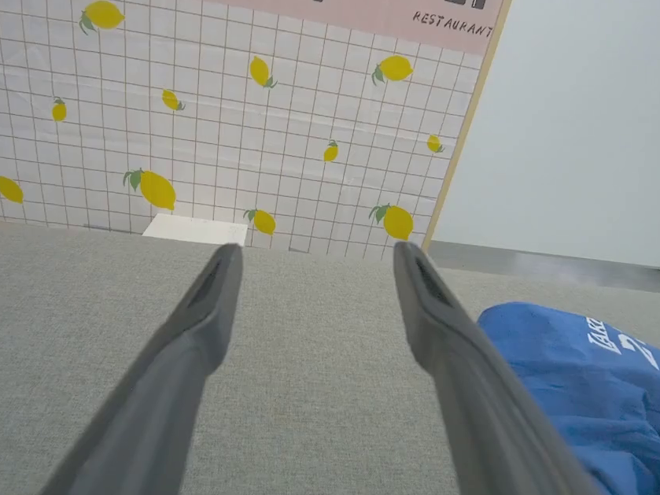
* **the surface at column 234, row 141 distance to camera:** 839 millimeters
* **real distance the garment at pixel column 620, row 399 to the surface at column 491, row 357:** 228 millimeters
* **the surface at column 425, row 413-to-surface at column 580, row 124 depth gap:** 810 millimeters
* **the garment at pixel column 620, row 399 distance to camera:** 239 millimeters
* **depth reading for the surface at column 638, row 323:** 447 millimeters
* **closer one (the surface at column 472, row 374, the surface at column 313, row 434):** the surface at column 472, row 374
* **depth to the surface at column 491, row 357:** 75 millimeters
